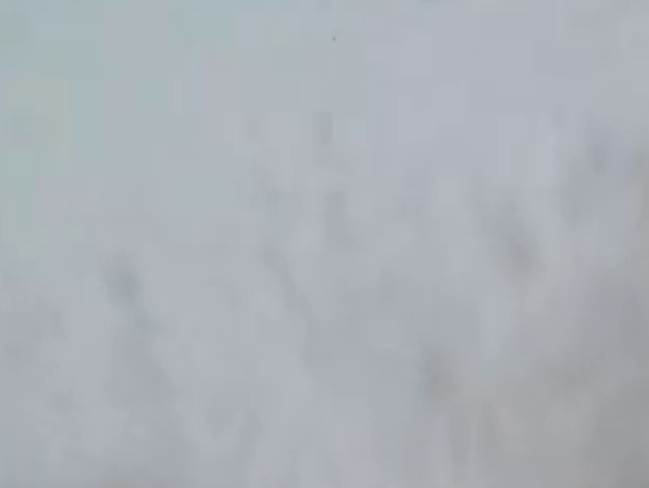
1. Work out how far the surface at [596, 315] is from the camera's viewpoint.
19.9 cm
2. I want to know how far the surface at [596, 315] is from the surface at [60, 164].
13.2 cm
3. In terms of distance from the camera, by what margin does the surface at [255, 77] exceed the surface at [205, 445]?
4.8 cm
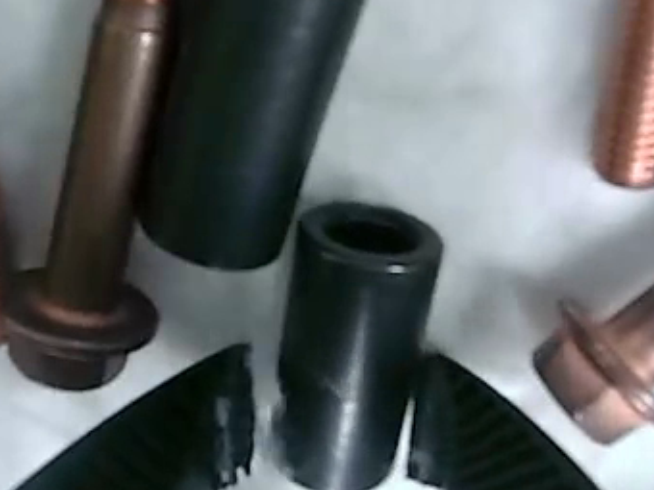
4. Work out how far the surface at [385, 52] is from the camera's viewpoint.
10.0 cm
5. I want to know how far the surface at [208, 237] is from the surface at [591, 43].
4.8 cm
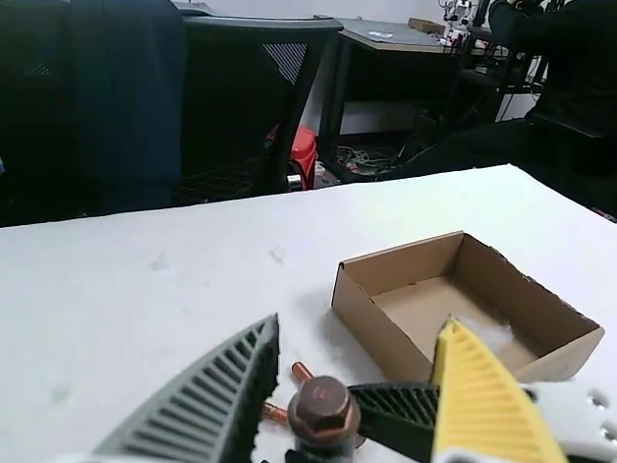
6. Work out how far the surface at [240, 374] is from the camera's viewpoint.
9.8 cm
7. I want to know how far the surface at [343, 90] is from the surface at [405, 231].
200.0 cm
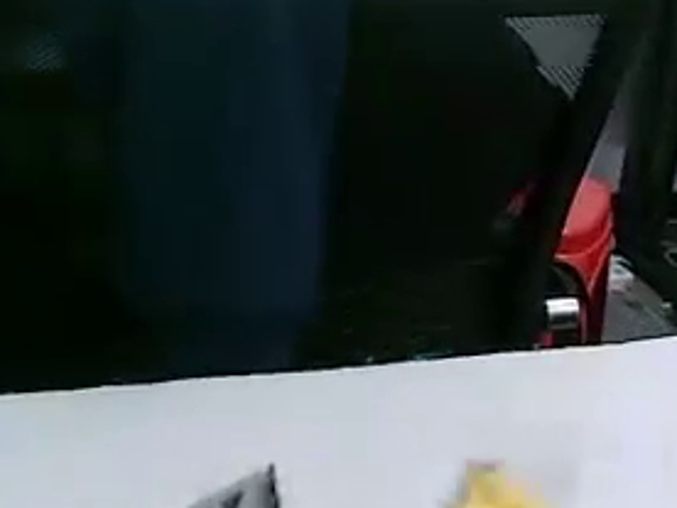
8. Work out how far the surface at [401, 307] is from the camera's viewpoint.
84.5 cm
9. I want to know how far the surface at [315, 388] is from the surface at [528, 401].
10.8 cm
